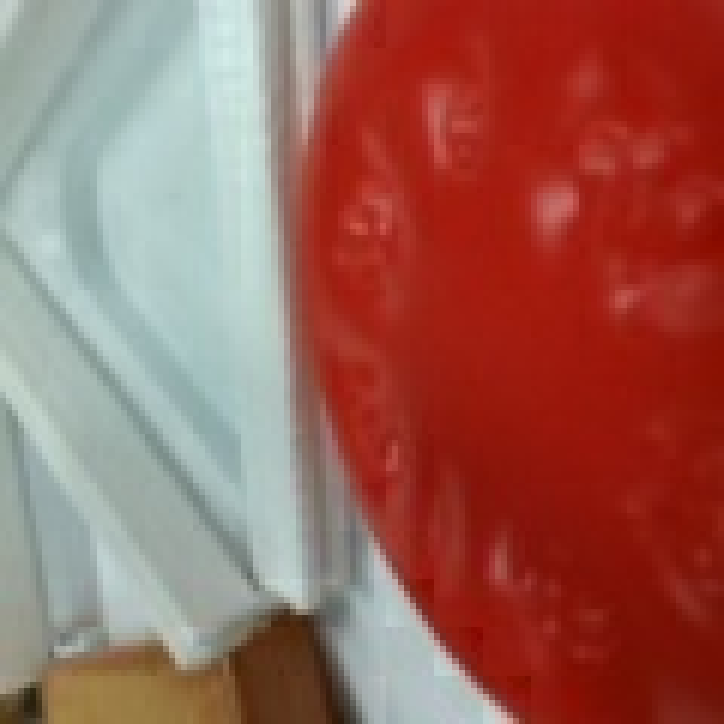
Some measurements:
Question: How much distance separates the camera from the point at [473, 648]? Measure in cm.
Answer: About 8.1 cm

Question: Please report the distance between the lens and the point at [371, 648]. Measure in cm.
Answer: About 11.4 cm

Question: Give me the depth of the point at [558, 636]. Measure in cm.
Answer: About 7.0 cm

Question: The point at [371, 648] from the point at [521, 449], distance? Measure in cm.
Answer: About 5.5 cm

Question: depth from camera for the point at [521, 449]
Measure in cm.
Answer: About 6.8 cm

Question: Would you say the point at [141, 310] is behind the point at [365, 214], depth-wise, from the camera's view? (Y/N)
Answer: Y

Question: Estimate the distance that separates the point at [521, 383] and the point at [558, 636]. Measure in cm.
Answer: About 2.0 cm

